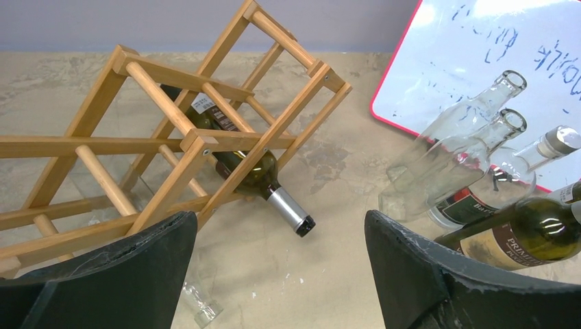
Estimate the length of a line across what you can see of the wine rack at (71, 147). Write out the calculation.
Actual span ≈ 19.5 cm
Opposite edges: (97, 79), (206, 221)
Apparent span = √((206 - 97)² + (221 - 79)²) = 179 px
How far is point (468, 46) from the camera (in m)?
0.513
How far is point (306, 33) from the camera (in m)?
0.627
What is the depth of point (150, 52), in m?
0.578
